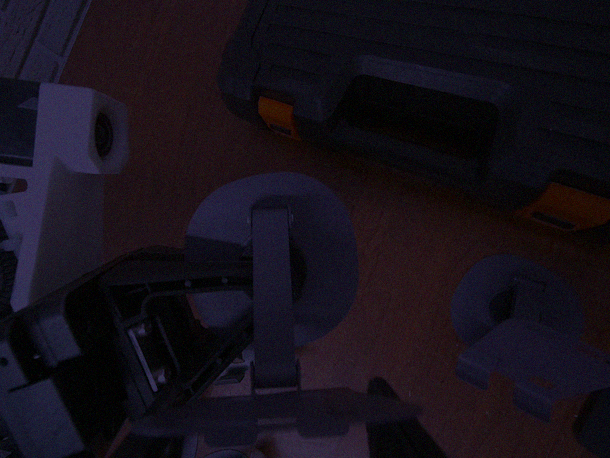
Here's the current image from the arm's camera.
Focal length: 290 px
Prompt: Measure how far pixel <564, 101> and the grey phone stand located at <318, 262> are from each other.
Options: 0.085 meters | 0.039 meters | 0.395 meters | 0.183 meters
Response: 0.183 meters

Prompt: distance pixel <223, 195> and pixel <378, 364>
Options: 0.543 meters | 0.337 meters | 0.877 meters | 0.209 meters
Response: 0.209 meters

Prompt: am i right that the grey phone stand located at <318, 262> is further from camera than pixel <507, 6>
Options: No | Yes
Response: No

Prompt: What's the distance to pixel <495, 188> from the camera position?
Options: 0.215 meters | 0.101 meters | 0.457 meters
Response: 0.215 meters

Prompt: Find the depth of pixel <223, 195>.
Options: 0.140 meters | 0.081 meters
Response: 0.140 meters

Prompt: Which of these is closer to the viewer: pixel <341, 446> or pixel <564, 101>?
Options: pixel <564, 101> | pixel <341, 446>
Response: pixel <564, 101>

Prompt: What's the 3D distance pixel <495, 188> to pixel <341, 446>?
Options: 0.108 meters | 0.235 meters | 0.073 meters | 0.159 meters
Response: 0.235 meters

